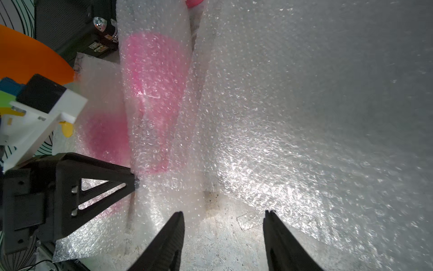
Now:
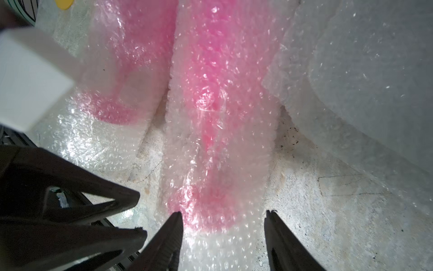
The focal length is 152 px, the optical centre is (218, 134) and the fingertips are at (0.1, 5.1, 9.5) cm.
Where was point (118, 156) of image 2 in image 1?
[108, 240]
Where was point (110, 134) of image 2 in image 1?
[99, 226]
